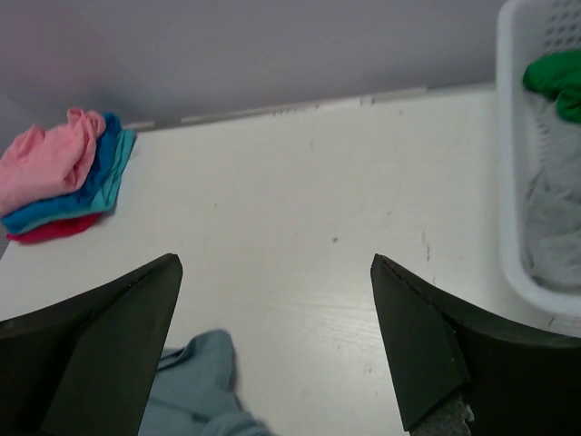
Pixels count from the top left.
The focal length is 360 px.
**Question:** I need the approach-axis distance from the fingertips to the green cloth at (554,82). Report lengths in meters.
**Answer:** About 0.289 meters.

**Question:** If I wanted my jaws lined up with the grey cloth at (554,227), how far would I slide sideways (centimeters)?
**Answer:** Around 25.4 centimeters to the right.

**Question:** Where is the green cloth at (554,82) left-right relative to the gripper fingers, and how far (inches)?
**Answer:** From here, 11.7 inches to the right.

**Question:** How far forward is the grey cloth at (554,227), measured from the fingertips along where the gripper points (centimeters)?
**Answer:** Roughly 12.7 centimeters ahead of the tips.

